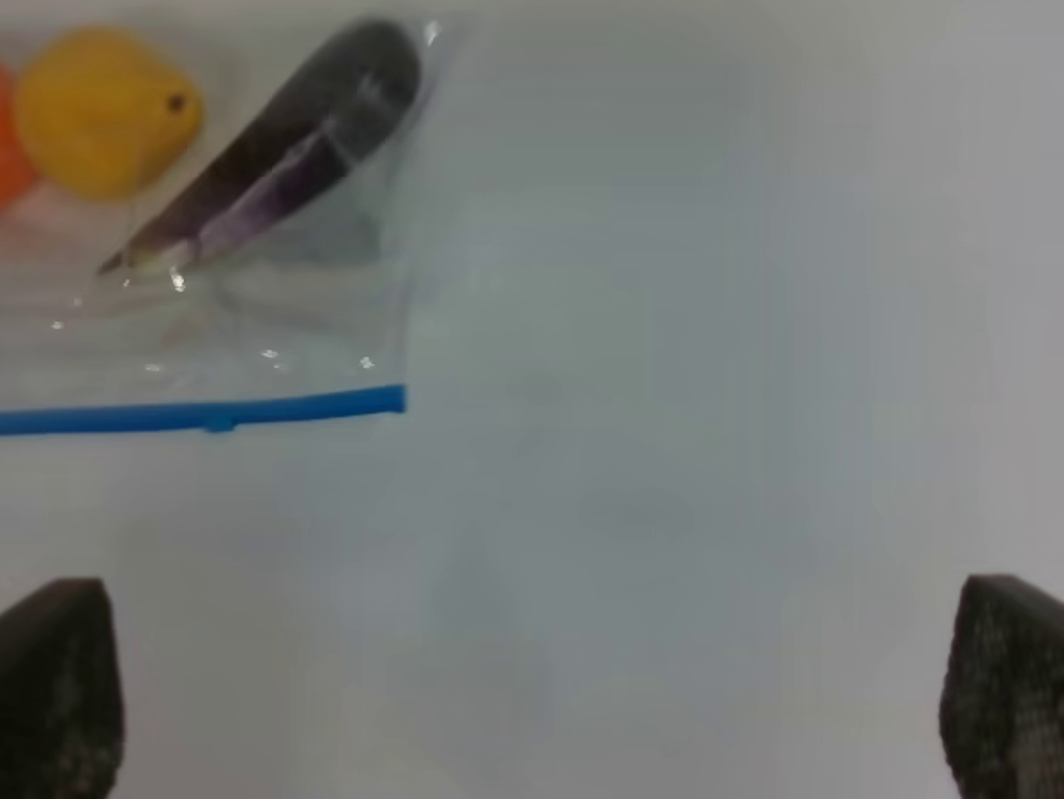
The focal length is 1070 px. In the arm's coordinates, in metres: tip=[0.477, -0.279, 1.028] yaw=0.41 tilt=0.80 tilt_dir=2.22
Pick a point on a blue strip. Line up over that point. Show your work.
Blue strip: pixel (218, 418)
Spot straight below the gripper: (674, 755)
Error right in the image: about -0.182 m
Error up in the image: about 0.137 m
Image right, in the arm's axes = (cos(yaw), sin(yaw)) = (cos(0.41), sin(0.41)) = (0.917, 0.399)
Image up, in the arm's axes = (-sin(yaw), cos(yaw)) = (-0.399, 0.917)
Move = error right * image right + error up * image up = -0.182 * (0.917, 0.399) + 0.137 * (-0.399, 0.917) = (-0.222, 0.053) m
Goal = tip + move = (0.477, -0.279) + (-0.222, 0.053) = (0.255, -0.226) m
Distance to move = sqrt((-0.222)^2 + 0.053^2) = 0.228 m
Already lined up (within 0.02 m)? 0.228 >= 0.02, so no
